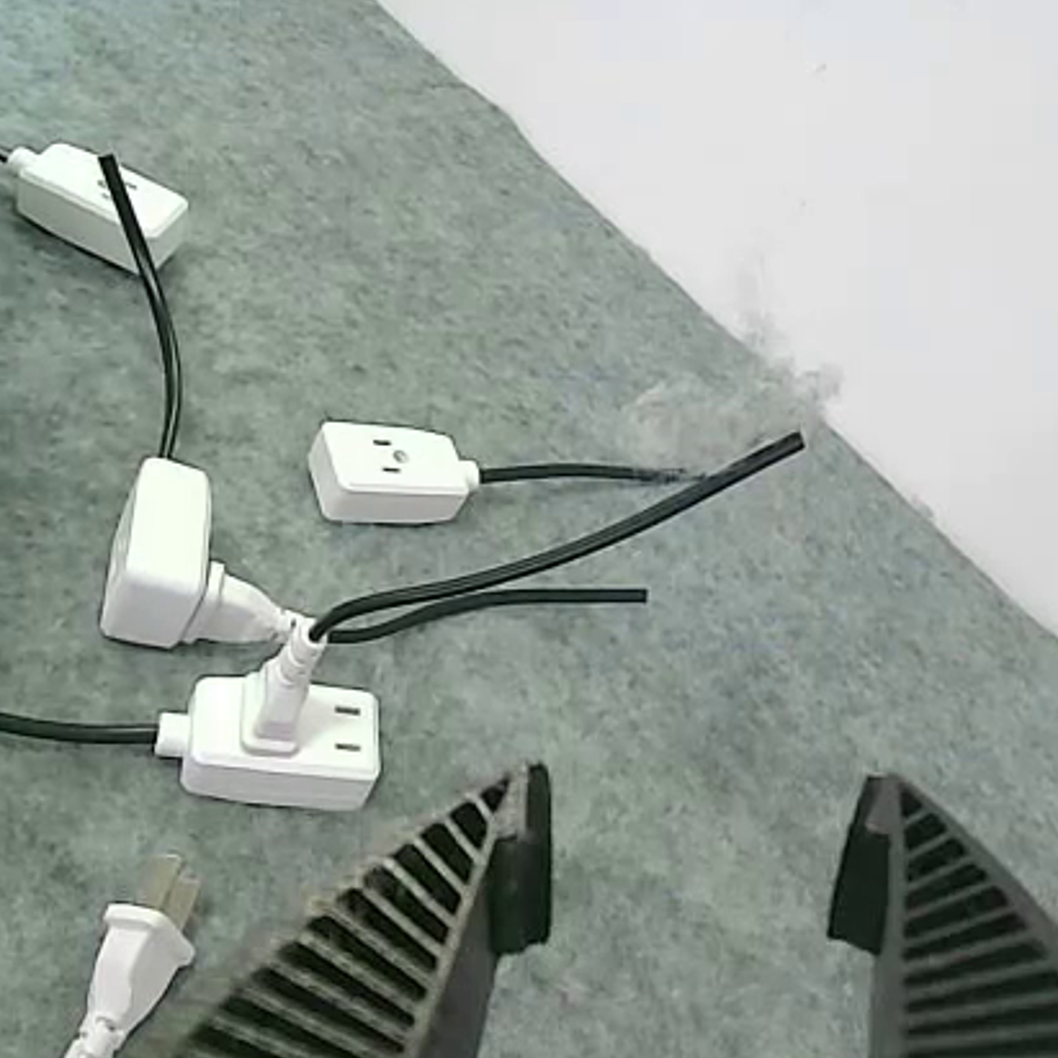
Judging by the image, how wide do you think the white rectangular plastic outlet block at (x=160, y=547) is?
1) 0.025 m
2) 0.055 m
3) 0.037 m
1
For this image, determine the depth of the white rectangular plastic outlet block at (x=160, y=547).
1) 0.475 m
2) 0.133 m
3) 0.311 m
4) 0.204 m
3
Depth reading at the white two-prong plug at (x=269, y=737)?
1) 1.449 m
2) 0.300 m
3) 0.660 m
2
